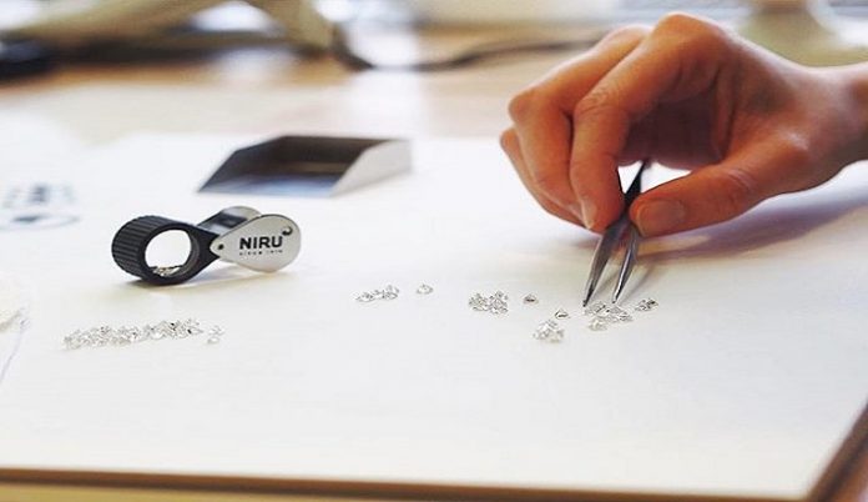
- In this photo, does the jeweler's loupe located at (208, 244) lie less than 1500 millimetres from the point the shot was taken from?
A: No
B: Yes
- B
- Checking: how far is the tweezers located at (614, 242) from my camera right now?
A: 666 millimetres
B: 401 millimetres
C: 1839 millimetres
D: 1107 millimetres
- A
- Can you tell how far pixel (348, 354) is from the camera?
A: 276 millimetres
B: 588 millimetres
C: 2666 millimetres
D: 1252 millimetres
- B
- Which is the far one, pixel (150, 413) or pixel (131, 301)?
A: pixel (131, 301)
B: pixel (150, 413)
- A
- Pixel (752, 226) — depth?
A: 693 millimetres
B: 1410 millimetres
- A
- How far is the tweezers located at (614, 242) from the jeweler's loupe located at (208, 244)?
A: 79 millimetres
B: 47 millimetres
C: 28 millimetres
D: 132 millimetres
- D
